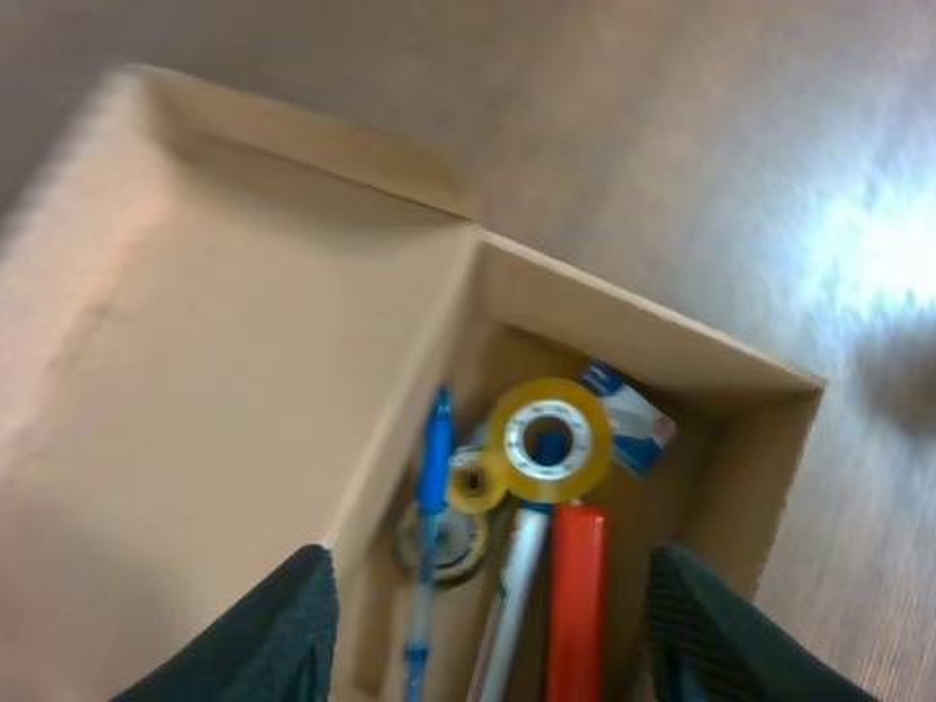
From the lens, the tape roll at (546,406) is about 28 centimeters away.
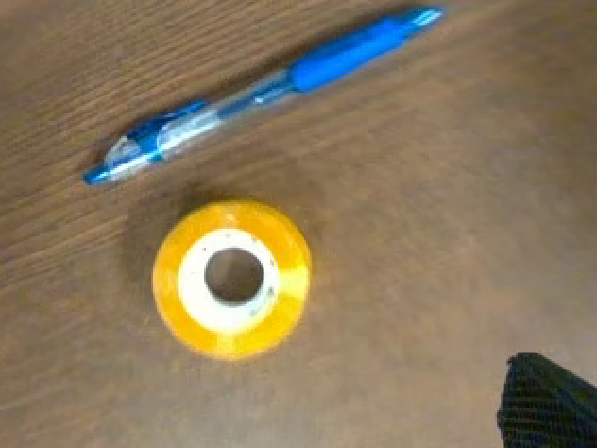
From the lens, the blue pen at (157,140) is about 23 centimeters away.
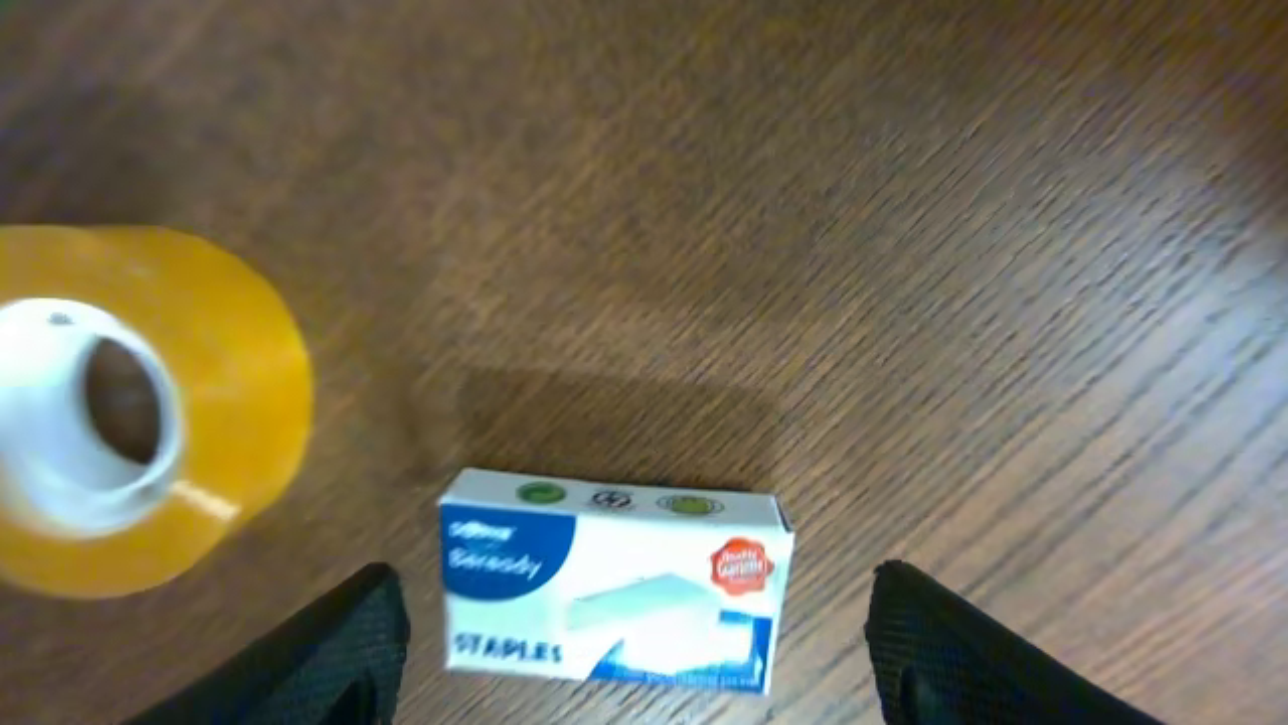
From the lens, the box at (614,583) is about 10 centimeters away.
